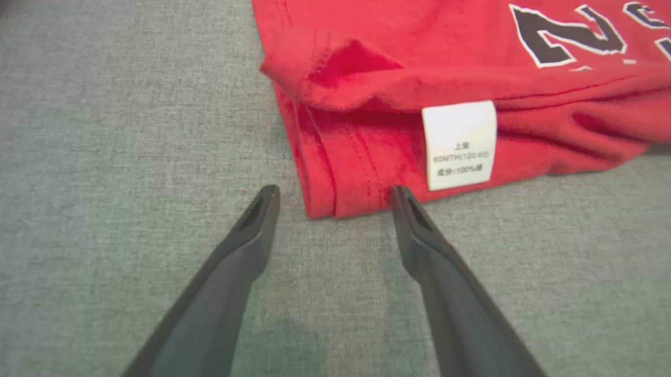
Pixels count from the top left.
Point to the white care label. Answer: <458, 145>
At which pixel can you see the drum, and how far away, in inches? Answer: no drum visible
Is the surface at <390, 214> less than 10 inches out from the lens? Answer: yes
